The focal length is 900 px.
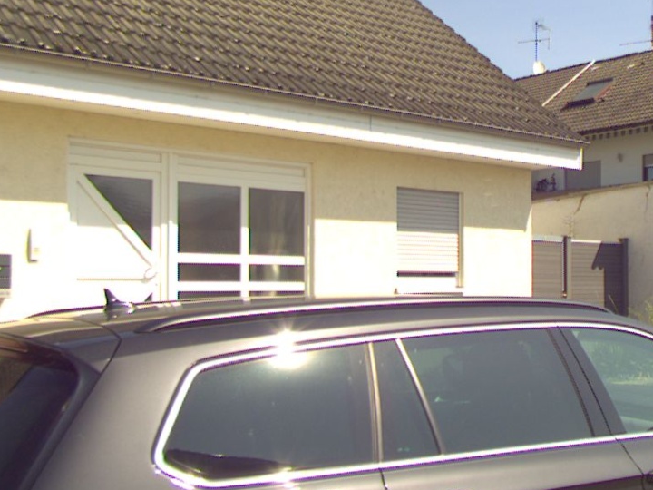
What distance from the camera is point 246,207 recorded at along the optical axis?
32.3ft

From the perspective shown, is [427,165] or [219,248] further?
[427,165]

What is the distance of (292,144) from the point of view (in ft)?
33.2

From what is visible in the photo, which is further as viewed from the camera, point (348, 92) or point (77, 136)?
point (348, 92)

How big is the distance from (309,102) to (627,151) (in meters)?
23.8

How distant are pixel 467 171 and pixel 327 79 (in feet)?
8.96

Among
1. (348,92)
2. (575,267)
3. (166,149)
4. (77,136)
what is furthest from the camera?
(575,267)

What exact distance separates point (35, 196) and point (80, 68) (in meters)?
1.20

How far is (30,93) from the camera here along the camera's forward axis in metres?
7.98

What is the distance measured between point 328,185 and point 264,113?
1.49 m

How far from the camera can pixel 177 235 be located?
9303 millimetres

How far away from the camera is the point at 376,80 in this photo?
416 inches

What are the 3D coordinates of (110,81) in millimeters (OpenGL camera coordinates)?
(-1913, 1403, -8247)

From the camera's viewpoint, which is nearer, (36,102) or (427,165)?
(36,102)

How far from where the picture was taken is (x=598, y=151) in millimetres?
31708

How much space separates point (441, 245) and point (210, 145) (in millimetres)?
3490

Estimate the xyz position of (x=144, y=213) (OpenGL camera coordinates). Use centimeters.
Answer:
(-179, 29, -915)

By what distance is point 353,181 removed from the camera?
34.9ft

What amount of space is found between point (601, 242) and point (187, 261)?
7182 mm

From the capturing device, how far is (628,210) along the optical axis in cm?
1420

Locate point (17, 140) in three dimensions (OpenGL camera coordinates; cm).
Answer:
(-274, 90, -833)

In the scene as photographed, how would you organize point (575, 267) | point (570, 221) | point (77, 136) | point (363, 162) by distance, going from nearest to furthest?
point (77, 136)
point (363, 162)
point (575, 267)
point (570, 221)

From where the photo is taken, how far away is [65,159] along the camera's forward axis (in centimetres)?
859
